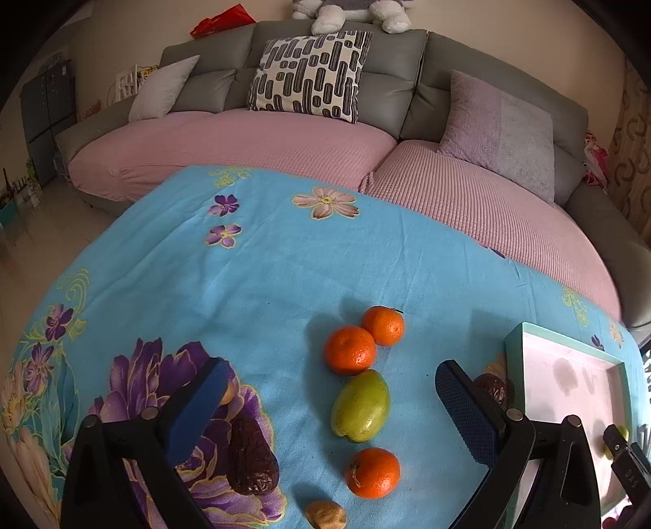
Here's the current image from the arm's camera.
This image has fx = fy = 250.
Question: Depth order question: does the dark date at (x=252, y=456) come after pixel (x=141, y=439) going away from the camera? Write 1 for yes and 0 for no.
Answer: 1

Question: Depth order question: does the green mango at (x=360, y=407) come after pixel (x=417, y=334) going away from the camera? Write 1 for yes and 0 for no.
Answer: 0

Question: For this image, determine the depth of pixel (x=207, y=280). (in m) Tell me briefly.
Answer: Pixel (x=207, y=280) sits 0.22 metres from the camera.

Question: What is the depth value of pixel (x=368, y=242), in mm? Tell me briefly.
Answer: Looking through the camera, pixel (x=368, y=242) is about 276 millimetres away.

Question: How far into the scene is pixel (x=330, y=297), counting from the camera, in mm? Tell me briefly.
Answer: The range from the camera to pixel (x=330, y=297) is 226 millimetres.

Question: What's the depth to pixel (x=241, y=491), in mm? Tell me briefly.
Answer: In camera coordinates, pixel (x=241, y=491) has a depth of 104 millimetres.

